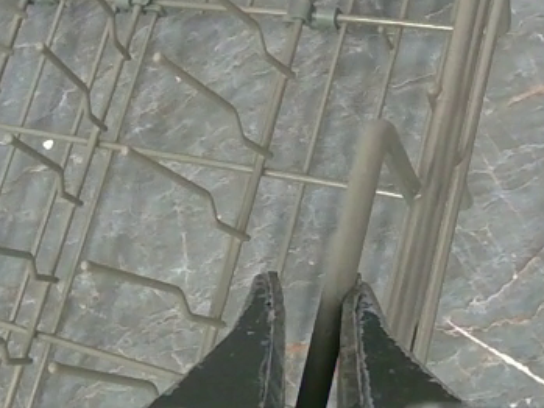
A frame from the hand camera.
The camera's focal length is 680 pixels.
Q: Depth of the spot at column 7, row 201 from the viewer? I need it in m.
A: approx. 0.444 m
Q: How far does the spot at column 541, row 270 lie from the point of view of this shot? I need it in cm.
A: approx. 31.2 cm
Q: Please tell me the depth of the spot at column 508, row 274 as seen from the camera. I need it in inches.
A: approx. 12.5 in
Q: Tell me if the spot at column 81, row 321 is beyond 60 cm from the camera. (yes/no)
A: no
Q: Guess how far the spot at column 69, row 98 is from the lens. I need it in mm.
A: approx. 447 mm
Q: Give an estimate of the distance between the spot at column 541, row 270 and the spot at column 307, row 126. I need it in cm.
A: approx. 14.8 cm
